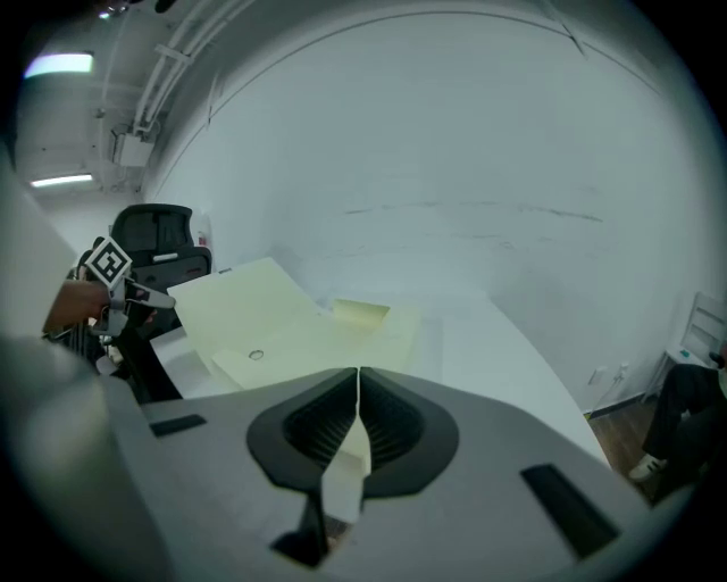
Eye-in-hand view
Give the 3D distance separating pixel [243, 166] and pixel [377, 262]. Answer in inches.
That's roughly 39.0 inches.
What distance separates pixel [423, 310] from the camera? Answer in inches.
18.3 inches.
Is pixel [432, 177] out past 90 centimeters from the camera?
no
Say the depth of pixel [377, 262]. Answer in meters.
It's about 0.633 meters away.
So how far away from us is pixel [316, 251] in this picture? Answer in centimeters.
Somewhere near 71.2 centimeters.
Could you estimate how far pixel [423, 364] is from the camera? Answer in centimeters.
26.4 centimeters, roughly.
